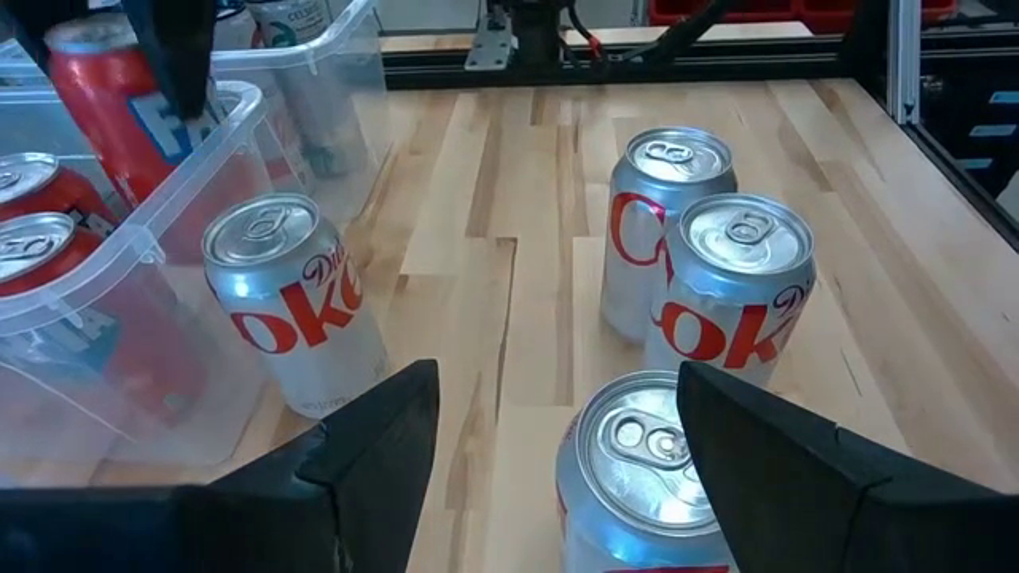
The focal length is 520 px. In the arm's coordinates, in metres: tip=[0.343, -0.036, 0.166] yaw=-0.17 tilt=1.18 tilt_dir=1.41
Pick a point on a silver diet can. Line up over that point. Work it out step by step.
Silver diet can: pixel (284, 284)
Spot straight below the gripper: (557, 512)
Gap right in the picture ≈ -0.115 m
Gap up in the picture ≈ 0.103 m
Picture right, in the arm's axes = (cos(yaw), sin(yaw)) = (cos(-0.17), sin(-0.17)) = (0.986, -0.169)
Picture up, in the arm's axes = (-sin(yaw), cos(yaw)) = (0.169, 0.986)
Move = gap right × picture right + gap up × picture up = -0.115 × (0.986, -0.169) + 0.103 × (0.169, 0.986) = (-0.096, 0.121) m
Goal = tip + move = (0.343, -0.036) + (-0.096, 0.121) = (0.247, 0.085) m
Distance to move = √((-0.096)² + 0.121²) = 0.154 m
Lined up to begin with (within 0.02 m)? 0.154 ≥ 0.02, so no
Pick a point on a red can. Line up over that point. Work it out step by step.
Red can: pixel (43, 188)
Spot straight below the gripper: (557, 512)
Gap right in the picture ≈ -0.271 m
Gap up in the picture ≈ 0.177 m
Picture right, in the arm's axes = (cos(yaw), sin(yaw)) = (cos(-0.17), sin(-0.17)) = (0.986, -0.169)
Picture up, in the arm's axes = (-sin(yaw), cos(yaw)) = (0.169, 0.986)
Move = gap right × picture right + gap up × picture up = -0.271 × (0.986, -0.169) + 0.177 × (0.169, 0.986) = (-0.237, 0.220) m
Goal = tip + move = (0.343, -0.036) + (-0.237, 0.220) = (0.106, 0.184) m
Distance to move = √((-0.237)² + 0.220²) = 0.323 m
Lined up to begin with (within 0.02 m)? 0.323 ≥ 0.02, so no
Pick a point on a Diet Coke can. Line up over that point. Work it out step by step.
Diet Coke can: pixel (639, 522)
Spot straight below the gripper: (557, 512)
Gap right in the picture ≈ 0.021 m
Gap up in the picture ≈ -0.010 m
Picture right, in the arm's axes = (cos(yaw), sin(yaw)) = (cos(-0.17), sin(-0.17)) = (0.986, -0.169)
Picture up, in the arm's axes = (-sin(yaw), cos(yaw)) = (0.169, 0.986)
Move = gap right × picture right + gap up × picture up = 0.021 × (0.986, -0.169) + (-0.010) × (0.169, 0.986) = (0.019, -0.013) m
Goal = tip + move = (0.343, -0.036) + (0.019, -0.013) = (0.362, -0.049) m
Distance to move = √(0.019² + (-0.013)²) = 0.023 m
Lined up to begin with (within 0.02 m)? 0.023 ≥ 0.02, so no
